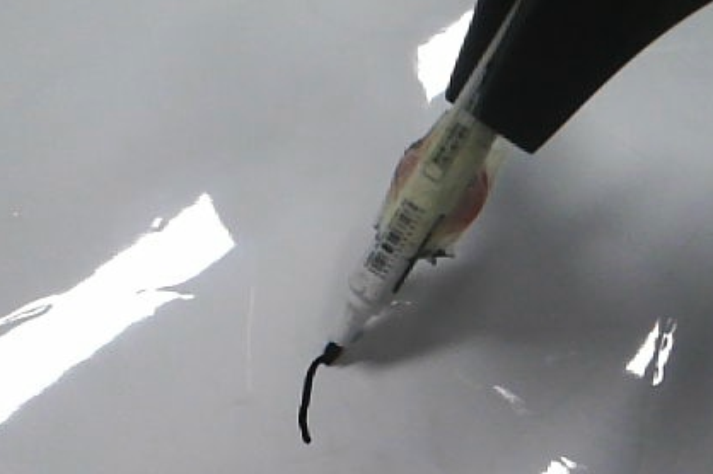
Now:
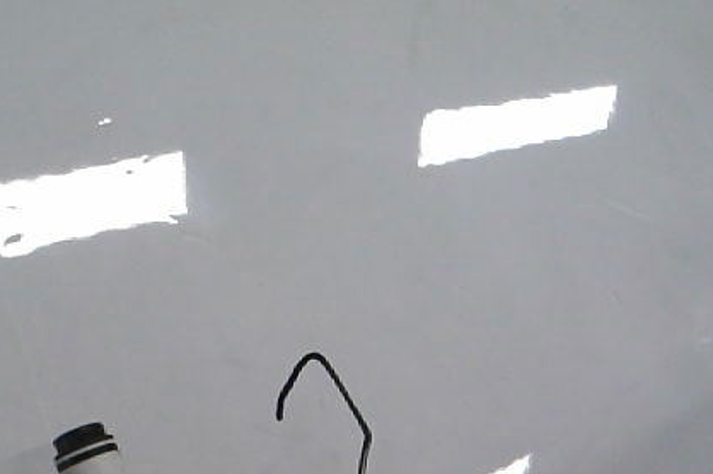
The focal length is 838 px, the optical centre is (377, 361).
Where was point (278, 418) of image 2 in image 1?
[307, 440]
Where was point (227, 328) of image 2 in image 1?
[217, 370]
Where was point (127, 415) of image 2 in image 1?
out of view
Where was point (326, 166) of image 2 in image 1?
[259, 157]
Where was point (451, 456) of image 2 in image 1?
[511, 400]
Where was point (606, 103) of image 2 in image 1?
out of view
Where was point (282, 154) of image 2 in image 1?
[207, 165]
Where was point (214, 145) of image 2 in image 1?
[132, 189]
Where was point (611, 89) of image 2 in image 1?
out of view
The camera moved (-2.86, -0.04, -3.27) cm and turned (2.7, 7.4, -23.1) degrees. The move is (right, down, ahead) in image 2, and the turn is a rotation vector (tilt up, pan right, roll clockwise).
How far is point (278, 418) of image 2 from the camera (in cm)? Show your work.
Match in image 1: (307, 440)
Lens distortion: small
With the camera's turn undone = (307, 440) rotated by (-2.7, -7.4, 23.1) degrees = (164, 424)
Disparity in x = 164 − 278 = -114 px
Pixels from centre = 164 − 377 = -213 px
Depth = (focal length × move right − pixels from centre × move ahead) / disparity = (838 × (-2.86) − (-213) × (-3.27)) / (-114) = (-2396.68 − 696.51) / (-114) = -3093.19 / (-114) = 27.1 cm
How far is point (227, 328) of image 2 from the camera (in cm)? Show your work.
Match in image 1: (217, 370)
Lens distortion: small
With the camera's turn undone = (217, 370) rotated by (-2.7, -7.4, 23.1) degrees = (106, 322)
Disparity in x = 106 − 227 = -121 px
Pixels from centre = 106 − 377 = -271 px
Depth = (focal length × move right − pixels from centre × move ahead) / disparity = (838 × (-2.86) − (-271) × (-3.27)) / (-121) = (-2396.68 − 886.17) / (-121) = -3282.85 / (-121) = 27.1 cm
